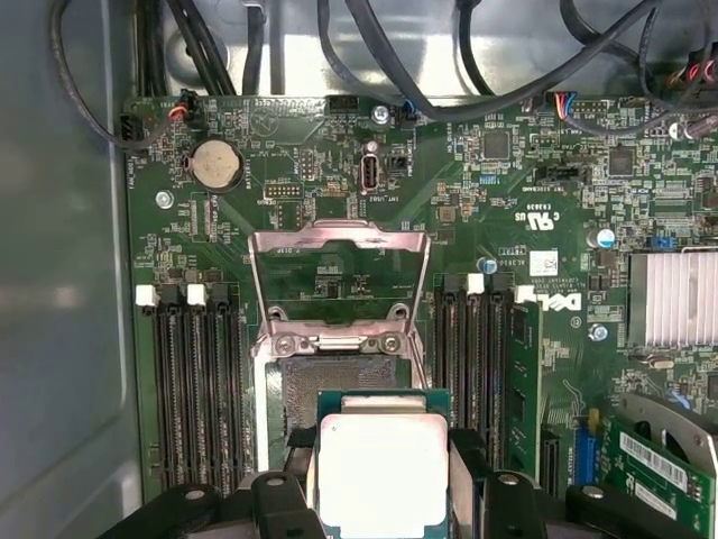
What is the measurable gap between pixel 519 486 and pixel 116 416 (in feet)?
0.540

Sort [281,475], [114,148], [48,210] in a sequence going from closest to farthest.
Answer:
[281,475], [48,210], [114,148]

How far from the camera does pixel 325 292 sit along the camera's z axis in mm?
202

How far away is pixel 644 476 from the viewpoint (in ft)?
0.552

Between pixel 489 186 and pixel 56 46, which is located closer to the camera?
pixel 56 46

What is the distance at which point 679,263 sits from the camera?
0.198 metres

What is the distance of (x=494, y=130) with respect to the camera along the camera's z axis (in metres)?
0.201

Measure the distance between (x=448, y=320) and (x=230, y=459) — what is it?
0.119 metres

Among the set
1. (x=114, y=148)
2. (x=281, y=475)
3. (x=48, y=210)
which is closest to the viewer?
(x=281, y=475)

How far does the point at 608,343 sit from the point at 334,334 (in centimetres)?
13.0

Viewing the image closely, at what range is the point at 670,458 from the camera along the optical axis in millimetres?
155

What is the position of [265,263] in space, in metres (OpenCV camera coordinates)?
(-0.042, -0.005, 0.200)

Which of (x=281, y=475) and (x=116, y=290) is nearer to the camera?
(x=281, y=475)

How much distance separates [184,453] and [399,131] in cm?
17.6

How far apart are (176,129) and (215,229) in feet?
0.153

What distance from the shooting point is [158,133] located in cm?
17.7

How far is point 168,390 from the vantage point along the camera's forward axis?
0.651 ft

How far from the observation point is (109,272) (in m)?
0.185

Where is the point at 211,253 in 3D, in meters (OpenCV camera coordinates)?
(-0.066, -0.010, 0.198)

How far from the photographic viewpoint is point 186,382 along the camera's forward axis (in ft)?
0.655

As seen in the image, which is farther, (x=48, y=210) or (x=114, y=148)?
(x=114, y=148)

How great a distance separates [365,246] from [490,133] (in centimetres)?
7.7

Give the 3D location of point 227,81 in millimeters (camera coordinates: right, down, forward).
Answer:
(-61, -89, 204)
